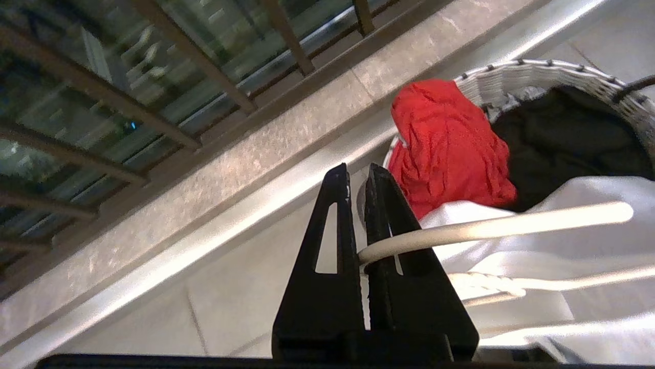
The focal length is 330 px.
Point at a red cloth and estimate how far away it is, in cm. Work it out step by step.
Pixel: (449, 168)
Edges: (437, 80), (455, 199)
Span in pixels = √((455 − 437)² + (199 − 80)²) = 120 px
Physical span ≈ 18.2 cm
Distance from the camera = focal length × physical span ÷ span in pixels = 330 × 18.2 ÷ 120 = 50.0 cm
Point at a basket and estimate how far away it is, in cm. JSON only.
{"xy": [487, 82], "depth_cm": 54.0}
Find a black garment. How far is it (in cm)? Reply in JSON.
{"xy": [569, 139], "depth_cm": 45.6}
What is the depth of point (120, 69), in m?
0.47
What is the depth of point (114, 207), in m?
0.66
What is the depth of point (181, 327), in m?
0.89
